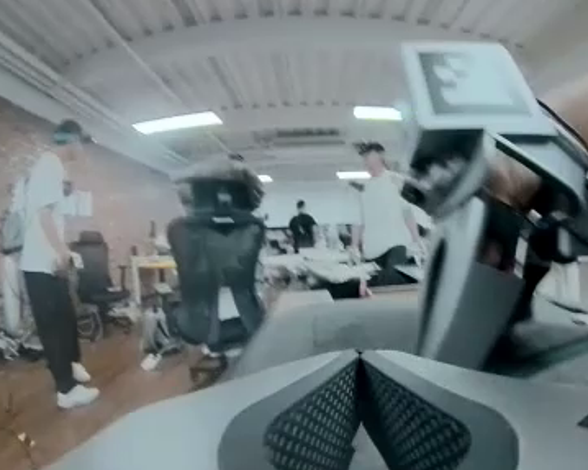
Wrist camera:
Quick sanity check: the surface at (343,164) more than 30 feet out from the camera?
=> No.
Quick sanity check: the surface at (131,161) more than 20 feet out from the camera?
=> No.
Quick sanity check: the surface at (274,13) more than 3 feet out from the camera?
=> Yes.
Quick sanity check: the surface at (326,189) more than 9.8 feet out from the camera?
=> Yes.
